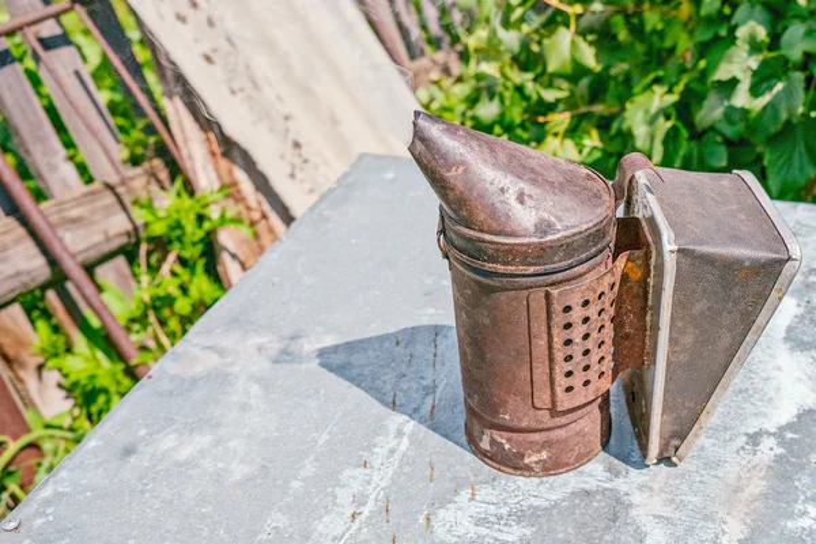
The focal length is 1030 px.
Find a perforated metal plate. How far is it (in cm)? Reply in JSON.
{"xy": [580, 336], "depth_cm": 64.9}
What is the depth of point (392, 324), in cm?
86.5
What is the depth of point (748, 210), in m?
0.647
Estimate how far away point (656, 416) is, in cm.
66.9
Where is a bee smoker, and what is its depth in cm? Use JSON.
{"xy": [595, 294], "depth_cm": 64.1}
